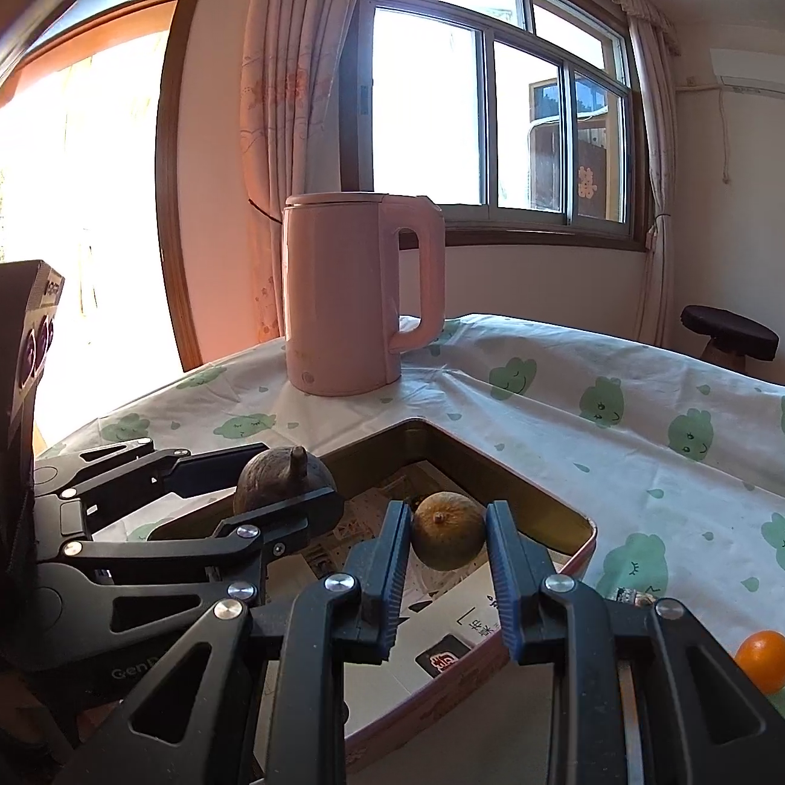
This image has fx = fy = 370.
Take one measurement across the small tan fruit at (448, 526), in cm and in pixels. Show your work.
True size ≈ 2.6 cm
Edges: (448, 491), (448, 570)
Size in pixels = 570 - 491 = 79 px
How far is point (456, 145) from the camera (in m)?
1.124
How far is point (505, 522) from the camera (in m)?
0.104
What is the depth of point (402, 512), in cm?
11.1
